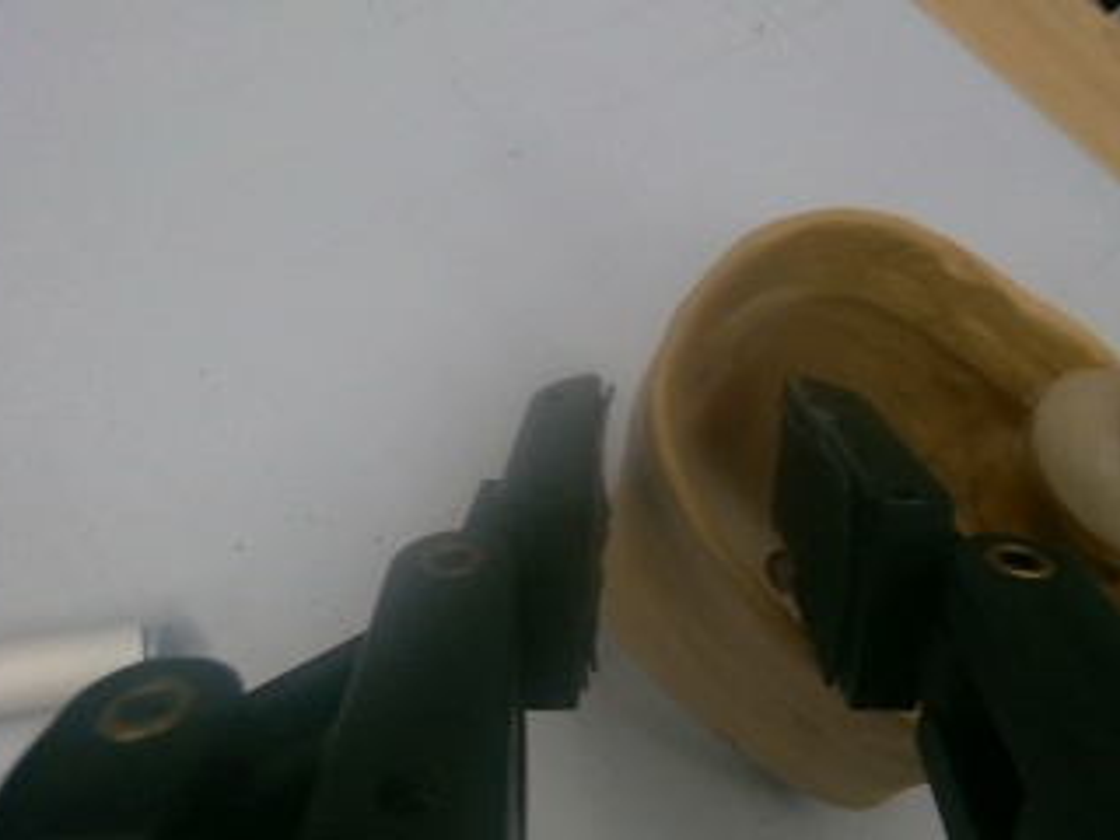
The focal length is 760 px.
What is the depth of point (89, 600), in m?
0.148
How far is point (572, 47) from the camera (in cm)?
22.5
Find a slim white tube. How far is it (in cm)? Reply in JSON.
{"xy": [8, 677], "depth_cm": 13.8}
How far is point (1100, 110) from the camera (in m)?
0.267
